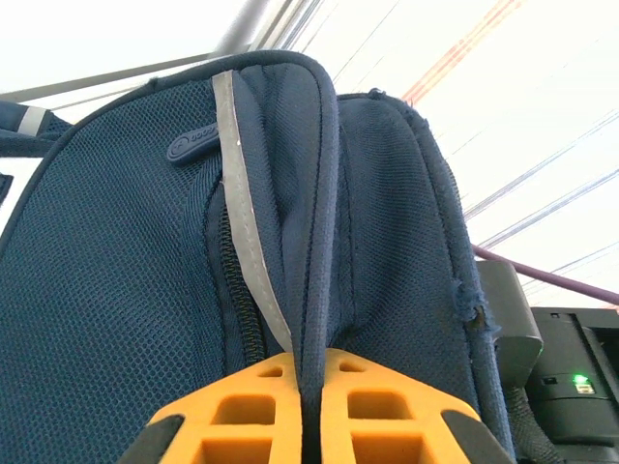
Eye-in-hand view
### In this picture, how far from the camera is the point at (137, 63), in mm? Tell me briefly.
Roughly 515 mm.

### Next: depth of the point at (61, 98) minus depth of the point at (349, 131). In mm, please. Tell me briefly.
277 mm.

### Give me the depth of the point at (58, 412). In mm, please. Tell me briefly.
115 mm.

